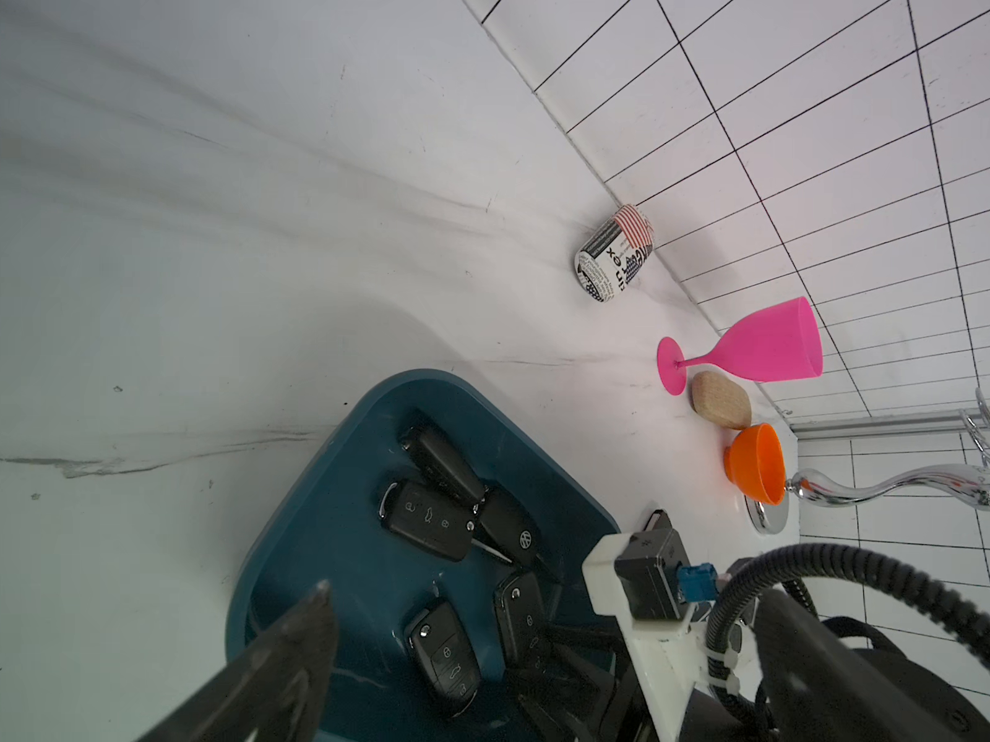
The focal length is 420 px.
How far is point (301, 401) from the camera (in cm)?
24.1
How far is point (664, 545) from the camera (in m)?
0.20
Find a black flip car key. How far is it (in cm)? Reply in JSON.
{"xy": [427, 446], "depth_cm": 26.1}
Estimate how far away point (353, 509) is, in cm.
25.0
